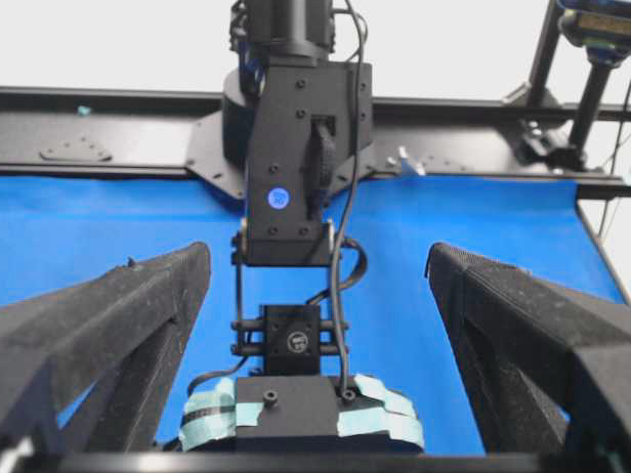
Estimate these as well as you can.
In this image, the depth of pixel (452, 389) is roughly 49.5 centimetres.
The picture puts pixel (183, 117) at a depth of 79.1 centimetres.
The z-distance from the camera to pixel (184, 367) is 49.7 centimetres.
